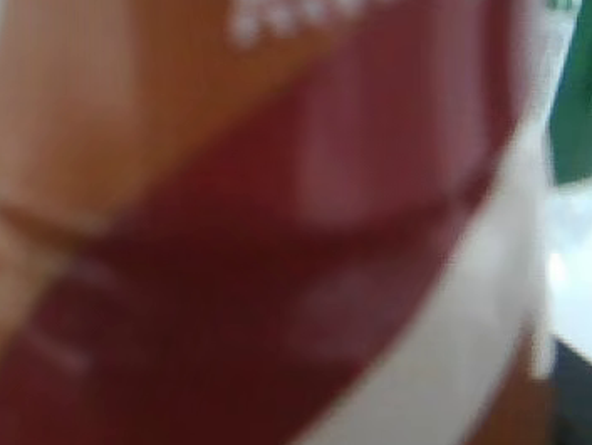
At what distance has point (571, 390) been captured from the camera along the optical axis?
0.284 feet

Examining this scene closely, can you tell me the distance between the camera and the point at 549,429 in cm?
7.9

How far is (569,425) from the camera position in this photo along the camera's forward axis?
8.0 cm

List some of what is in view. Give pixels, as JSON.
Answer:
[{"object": "red-white label", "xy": [223, 192]}]

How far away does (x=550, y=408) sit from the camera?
82 mm

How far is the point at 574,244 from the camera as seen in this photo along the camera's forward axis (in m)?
0.234
